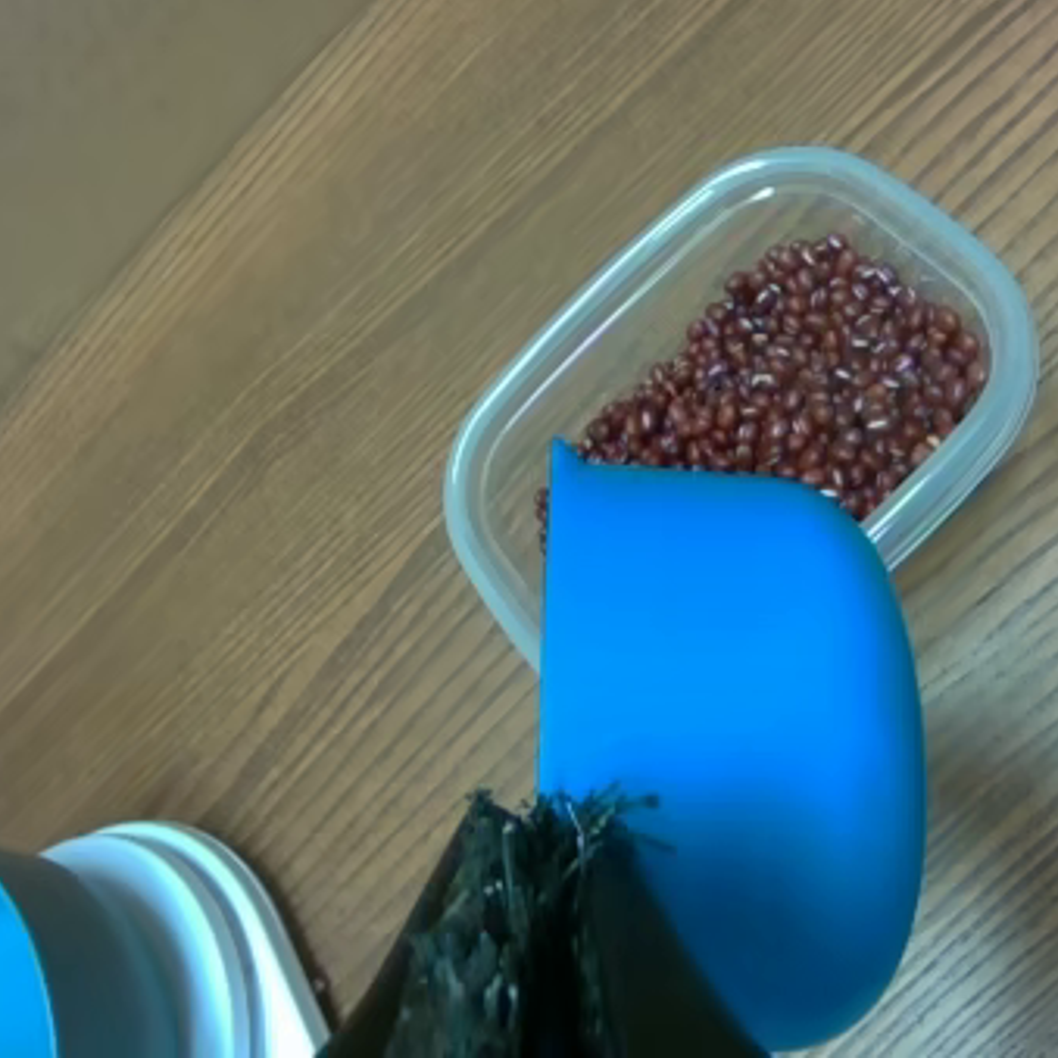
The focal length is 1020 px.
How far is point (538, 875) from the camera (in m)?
0.077
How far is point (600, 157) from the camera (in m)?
0.402
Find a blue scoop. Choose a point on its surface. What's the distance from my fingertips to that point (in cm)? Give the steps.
Where the fingertips would meet: pixel (566, 862), depth ≈ 9.5 cm
Blue scoop: pixel (725, 641), depth ≈ 11.4 cm
Forward = object depth − fingertip depth = 11.4 − 9.5 = 1.9 cm
Right of the fingertips ≈ 1.8 cm
Down from the fingertips ≈ -1.8 cm
Distance = √(forward² + right² + down²) = √(1.9² + 1.8² + (-1.8)²) = 3.2 cm
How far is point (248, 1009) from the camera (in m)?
0.332
